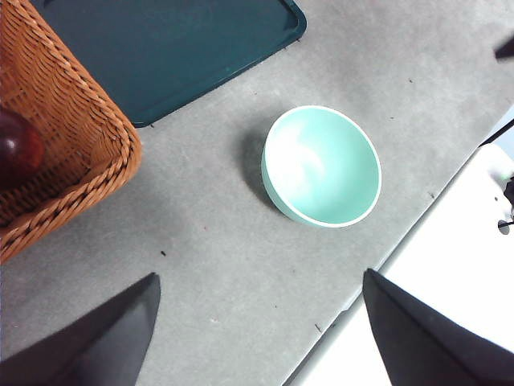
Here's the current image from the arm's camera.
the plum at (16, 148) left or right of hand = left
wrist cam up-down from the gripper's centerline to the plum at (16, 148) (millimeters; use signs: + is down) = -13
the plum at (16, 148) along-axis offset from the jaw tips (millimeters) = 136
